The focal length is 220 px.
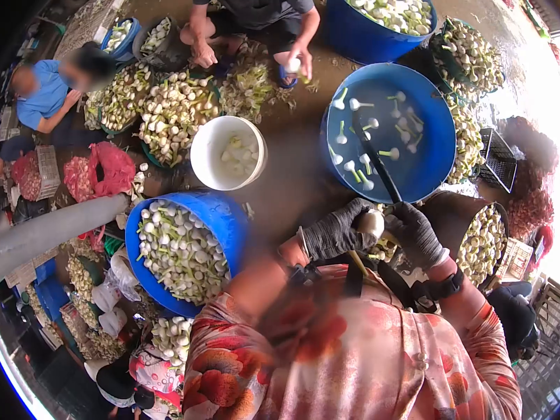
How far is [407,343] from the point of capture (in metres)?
0.18

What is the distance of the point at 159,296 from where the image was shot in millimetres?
931

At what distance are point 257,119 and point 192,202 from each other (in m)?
0.62

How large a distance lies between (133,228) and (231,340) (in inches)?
36.32

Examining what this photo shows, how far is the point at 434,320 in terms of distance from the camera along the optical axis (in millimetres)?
210

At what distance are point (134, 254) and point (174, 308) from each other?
353 mm

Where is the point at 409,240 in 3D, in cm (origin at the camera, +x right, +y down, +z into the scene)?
(21.3, 4.9, 30.6)

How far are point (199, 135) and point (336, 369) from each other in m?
0.90

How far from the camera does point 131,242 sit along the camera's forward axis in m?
0.89

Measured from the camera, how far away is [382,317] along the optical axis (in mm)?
214

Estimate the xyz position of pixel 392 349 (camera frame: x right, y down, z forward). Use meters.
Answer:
(0.120, 0.151, 0.173)

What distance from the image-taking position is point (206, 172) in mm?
875

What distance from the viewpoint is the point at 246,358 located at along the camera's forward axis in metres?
0.20

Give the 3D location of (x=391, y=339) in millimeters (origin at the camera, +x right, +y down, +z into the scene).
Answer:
(124, 146, 185)

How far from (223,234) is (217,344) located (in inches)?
25.69

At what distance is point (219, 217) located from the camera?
3.016 ft

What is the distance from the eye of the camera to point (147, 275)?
0.95 metres

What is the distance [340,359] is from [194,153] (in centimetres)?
86.4
